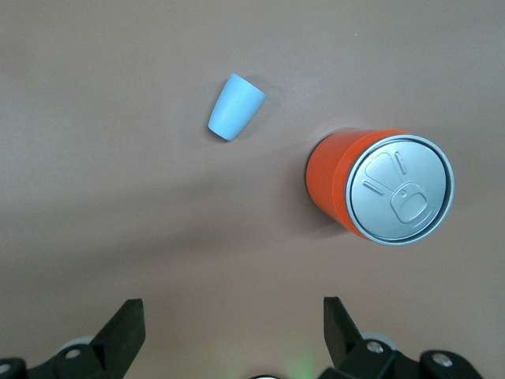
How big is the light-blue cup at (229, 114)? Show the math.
Physical size ≈ 10.9 cm
Opposite edges: (217, 133), (250, 83)
Apparent size = √((250 − 217)² + (133 − 83)²) = 60 px
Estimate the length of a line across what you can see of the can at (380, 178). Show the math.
Physical size ≈ 16.8 cm
Opposite edges: (380, 130), (380, 243)
Apparent size = 243 − 130 = 113 px
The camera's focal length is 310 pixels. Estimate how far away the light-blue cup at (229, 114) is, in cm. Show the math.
Depth = focal length × physical size / apparent size = 310 × 10.9 / 60 = 56.3 cm
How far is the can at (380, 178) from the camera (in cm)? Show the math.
Depth = focal length × physical size / apparent size = 310 × 16.8 / 113 = 46.1 cm
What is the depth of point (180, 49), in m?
0.57
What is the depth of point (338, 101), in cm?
61.5
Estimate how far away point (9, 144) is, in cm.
58.0
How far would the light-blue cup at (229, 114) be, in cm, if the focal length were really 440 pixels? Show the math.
Depth = focal length × physical size / apparent size = 440 × 10.9 / 60 = 79.9 cm
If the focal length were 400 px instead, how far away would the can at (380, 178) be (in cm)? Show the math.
Depth = focal length × physical size / apparent size = 400 × 16.8 / 113 = 59.5 cm
